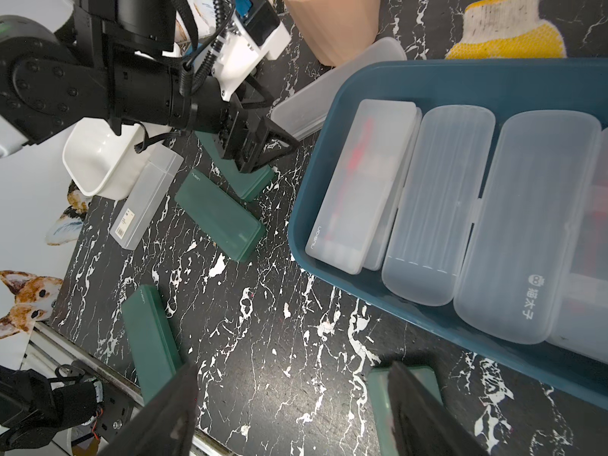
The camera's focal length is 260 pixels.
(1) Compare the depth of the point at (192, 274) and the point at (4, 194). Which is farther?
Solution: the point at (4, 194)
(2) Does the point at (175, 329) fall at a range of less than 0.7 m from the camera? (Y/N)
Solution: Y
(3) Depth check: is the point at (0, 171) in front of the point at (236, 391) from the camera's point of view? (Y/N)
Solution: N
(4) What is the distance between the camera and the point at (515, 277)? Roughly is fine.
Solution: ~0.25 m
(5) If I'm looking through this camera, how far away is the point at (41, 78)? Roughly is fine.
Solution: ~0.17 m
